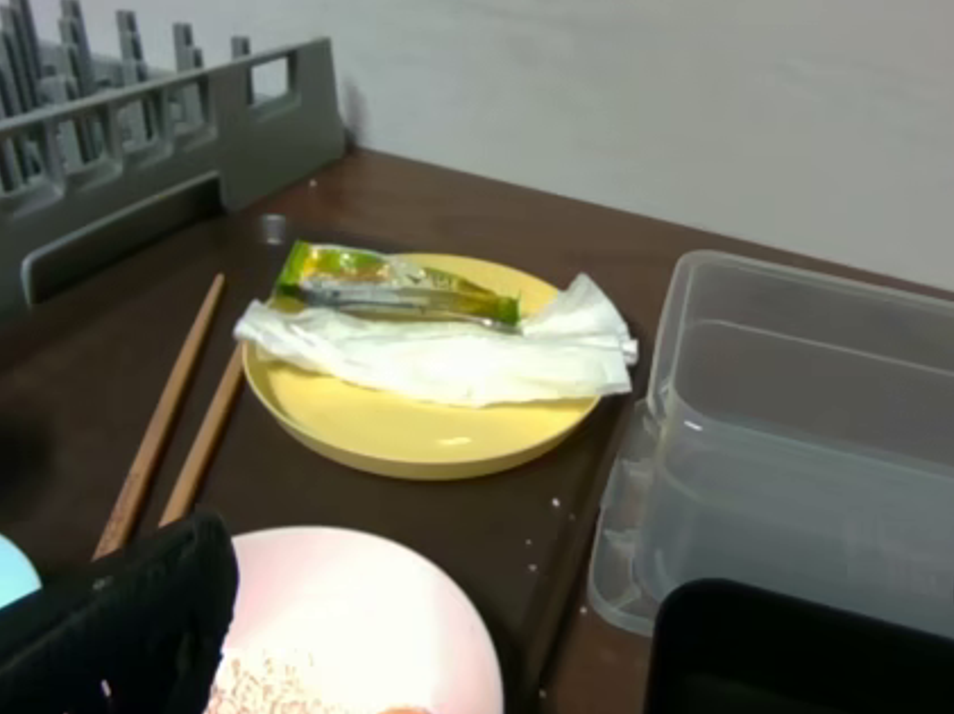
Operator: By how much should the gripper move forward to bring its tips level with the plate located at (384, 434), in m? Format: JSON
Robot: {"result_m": 0.218}
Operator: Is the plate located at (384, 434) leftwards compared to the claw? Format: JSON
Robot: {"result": true}
